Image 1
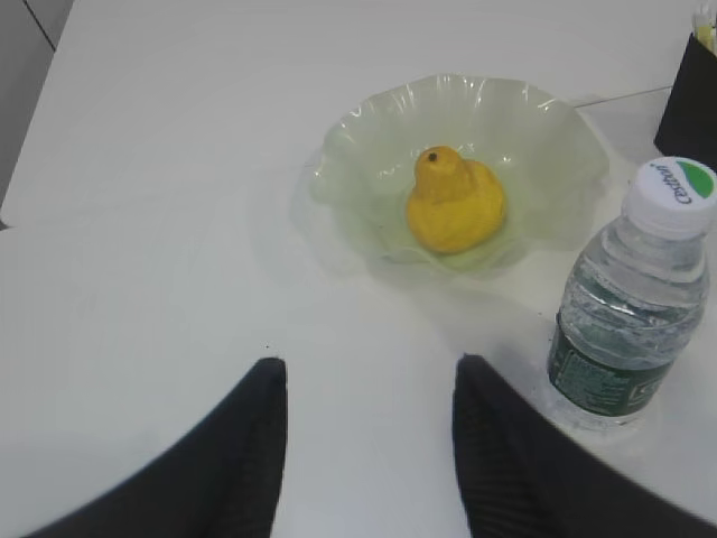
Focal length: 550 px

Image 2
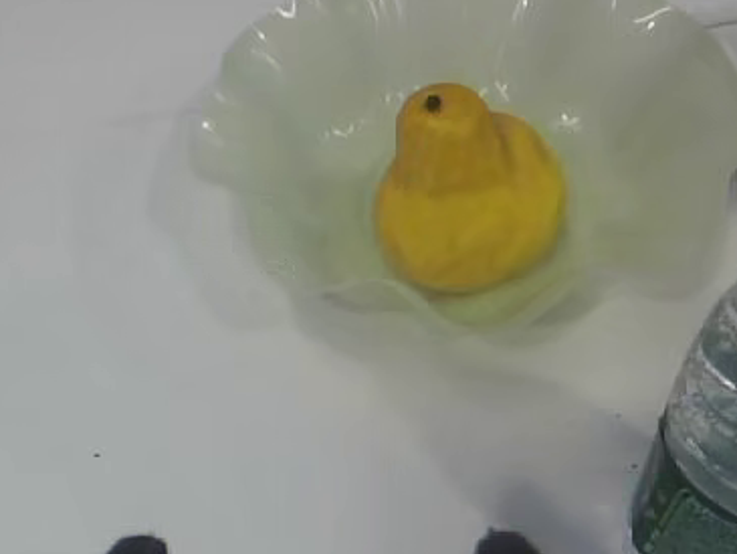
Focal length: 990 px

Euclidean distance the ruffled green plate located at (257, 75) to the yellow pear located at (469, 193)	124mm
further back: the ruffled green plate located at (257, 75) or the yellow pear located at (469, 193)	the ruffled green plate
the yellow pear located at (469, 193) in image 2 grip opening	71mm
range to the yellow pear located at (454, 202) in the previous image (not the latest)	390mm
